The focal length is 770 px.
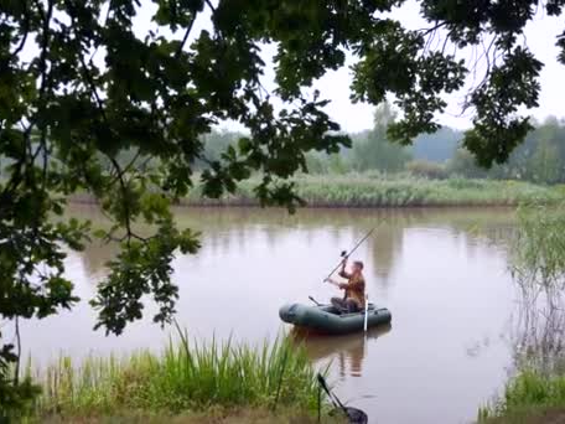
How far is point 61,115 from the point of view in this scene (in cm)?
151

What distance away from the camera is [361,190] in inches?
822

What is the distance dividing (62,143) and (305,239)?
1320 centimetres

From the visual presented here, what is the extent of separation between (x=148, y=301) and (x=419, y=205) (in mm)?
14269

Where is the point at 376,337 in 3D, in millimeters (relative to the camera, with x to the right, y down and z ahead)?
(986, 1327, 8128)

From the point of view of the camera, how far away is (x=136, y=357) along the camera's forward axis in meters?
5.32

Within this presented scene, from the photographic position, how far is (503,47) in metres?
4.08

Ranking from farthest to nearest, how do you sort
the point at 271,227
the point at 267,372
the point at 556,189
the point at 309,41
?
the point at 271,227 > the point at 556,189 > the point at 267,372 > the point at 309,41

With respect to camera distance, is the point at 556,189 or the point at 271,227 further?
the point at 271,227

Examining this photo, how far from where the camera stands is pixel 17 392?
5.63 ft

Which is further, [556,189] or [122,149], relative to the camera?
[556,189]

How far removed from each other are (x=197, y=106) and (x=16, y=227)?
0.51 meters

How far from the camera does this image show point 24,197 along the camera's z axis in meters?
1.80

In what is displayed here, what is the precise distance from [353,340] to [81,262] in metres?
4.98

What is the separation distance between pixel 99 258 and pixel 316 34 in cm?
940

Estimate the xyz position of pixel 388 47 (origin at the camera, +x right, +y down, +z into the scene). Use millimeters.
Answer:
(580, -899, 4222)

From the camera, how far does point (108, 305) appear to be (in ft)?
7.37

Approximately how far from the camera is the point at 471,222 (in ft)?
60.1

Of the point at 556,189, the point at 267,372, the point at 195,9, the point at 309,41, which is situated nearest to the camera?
the point at 195,9

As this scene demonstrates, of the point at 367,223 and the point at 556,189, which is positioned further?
the point at 367,223

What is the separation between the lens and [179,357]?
4.81 meters

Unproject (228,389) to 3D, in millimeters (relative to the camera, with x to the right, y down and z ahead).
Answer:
(-322, 1060, 4577)

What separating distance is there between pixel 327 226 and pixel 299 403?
40.8 feet
